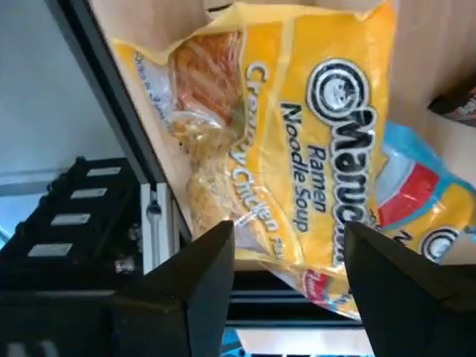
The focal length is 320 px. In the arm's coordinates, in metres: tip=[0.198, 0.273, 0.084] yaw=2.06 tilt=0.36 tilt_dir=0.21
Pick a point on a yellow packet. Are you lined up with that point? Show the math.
Yellow packet: at (286, 139)
Where the gripper would land: (294, 178)
Offset right in the picture ≈ -0.004 m
Offset up in the picture ≈ 0.017 m
Picture right, in the arm's axes = (cos(yaw), sin(yaw)) = (cos(2.06), sin(2.06)) = (-0.470, 0.883)
Picture up, in the arm's axes = (-sin(yaw), cos(yaw)) = (-0.883, -0.470)
Move = offset right * picture right + offset up * picture up = -0.004 * (-0.470, 0.883) + 0.017 * (-0.883, -0.470) = (-0.013, -0.012) m
New position = tip + move = (0.198, 0.273) + (-0.013, -0.012) = (0.185, 0.261) m
Length of the move = sqrt((-0.013)^2 + (-0.012)^2) = 0.018 m
Lined up (within 0.02 m)? 0.018 < 0.02, so yes
